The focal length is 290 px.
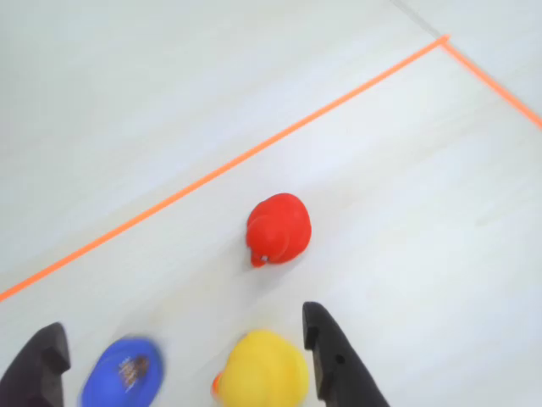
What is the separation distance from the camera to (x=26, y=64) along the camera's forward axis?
0.44m

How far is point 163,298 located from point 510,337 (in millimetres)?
264

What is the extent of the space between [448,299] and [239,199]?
0.635 feet

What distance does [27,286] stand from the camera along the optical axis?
0.29 meters

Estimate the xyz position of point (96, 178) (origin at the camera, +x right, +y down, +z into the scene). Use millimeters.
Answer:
(-173, -51, 339)

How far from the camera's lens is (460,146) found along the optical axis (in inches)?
11.18

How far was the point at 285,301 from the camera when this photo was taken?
0.792 ft

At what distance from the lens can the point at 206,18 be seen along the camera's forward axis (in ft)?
1.43

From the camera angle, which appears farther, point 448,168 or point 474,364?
point 448,168

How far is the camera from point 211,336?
9.38 inches

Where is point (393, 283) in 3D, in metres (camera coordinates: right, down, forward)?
(0.116, 0.048, 0.235)

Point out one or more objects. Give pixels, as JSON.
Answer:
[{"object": "red duck", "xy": [279, 228]}, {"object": "yellow duck", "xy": [258, 373]}]

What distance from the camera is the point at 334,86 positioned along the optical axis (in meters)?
0.34

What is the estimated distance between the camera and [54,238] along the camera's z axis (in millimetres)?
310

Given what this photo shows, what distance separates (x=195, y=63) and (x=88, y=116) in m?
0.16

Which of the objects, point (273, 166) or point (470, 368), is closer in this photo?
point (470, 368)

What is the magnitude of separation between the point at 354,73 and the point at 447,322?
0.926 feet

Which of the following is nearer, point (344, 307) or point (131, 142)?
point (344, 307)
